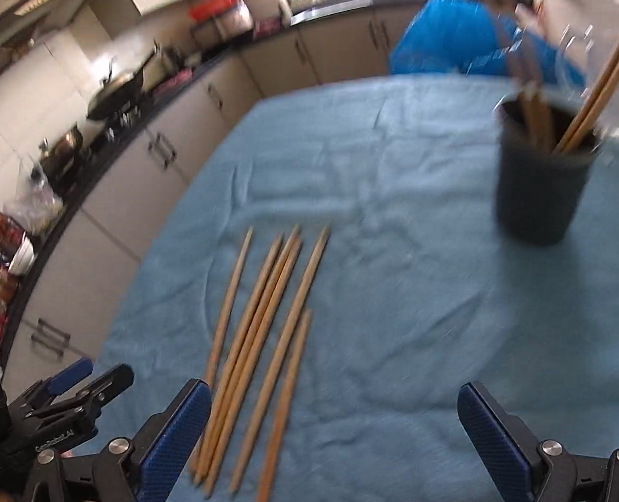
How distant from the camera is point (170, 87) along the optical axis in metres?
1.18

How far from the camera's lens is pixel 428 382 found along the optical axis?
0.17 meters

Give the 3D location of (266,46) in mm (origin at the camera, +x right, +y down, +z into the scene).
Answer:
(-241, -1081, 1304)

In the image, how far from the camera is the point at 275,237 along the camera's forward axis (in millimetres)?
308

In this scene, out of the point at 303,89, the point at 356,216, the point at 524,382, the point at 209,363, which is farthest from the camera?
the point at 303,89

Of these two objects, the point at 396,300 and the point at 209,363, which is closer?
the point at 396,300

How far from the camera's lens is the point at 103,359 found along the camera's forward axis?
30.7 cm

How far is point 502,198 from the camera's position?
194 millimetres

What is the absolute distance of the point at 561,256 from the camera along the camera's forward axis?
0.601 feet

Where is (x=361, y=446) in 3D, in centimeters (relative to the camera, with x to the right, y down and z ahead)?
(3.2, 12.5, 16.2)

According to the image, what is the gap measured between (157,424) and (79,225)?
997 mm

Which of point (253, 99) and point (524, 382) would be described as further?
point (253, 99)

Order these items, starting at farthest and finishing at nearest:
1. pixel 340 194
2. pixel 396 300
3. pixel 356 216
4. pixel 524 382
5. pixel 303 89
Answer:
pixel 303 89, pixel 340 194, pixel 356 216, pixel 396 300, pixel 524 382

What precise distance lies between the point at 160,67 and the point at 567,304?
83.72 inches

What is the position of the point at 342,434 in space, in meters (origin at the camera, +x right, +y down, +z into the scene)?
(0.021, 0.120, 0.172)

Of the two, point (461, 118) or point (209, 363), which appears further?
point (461, 118)

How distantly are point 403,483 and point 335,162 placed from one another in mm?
332

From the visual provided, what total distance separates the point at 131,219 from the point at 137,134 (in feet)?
1.06

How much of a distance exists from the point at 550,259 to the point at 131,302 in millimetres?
461

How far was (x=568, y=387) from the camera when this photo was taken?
12.8 cm

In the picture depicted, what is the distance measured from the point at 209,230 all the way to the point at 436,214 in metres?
0.26

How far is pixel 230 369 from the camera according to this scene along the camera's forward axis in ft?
0.75

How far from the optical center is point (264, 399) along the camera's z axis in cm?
20.3
